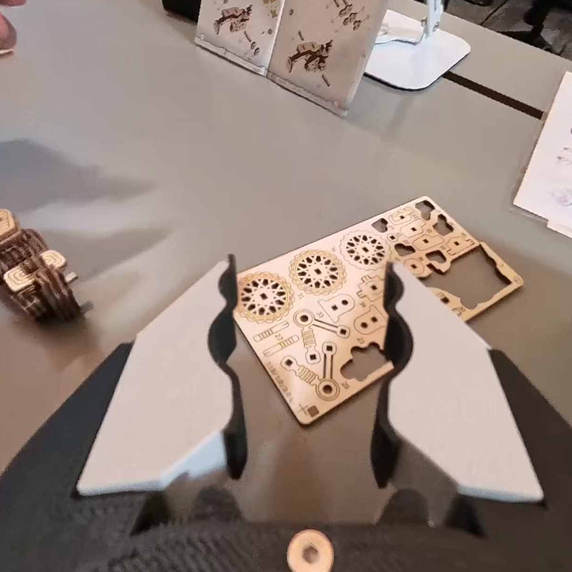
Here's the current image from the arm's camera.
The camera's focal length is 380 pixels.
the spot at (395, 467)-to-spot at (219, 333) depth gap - 2.9 cm
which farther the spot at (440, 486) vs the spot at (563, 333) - The spot at (563, 333)
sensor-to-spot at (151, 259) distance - 22.2 cm
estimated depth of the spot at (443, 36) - 44.2 cm
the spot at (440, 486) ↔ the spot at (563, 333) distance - 19.9 cm
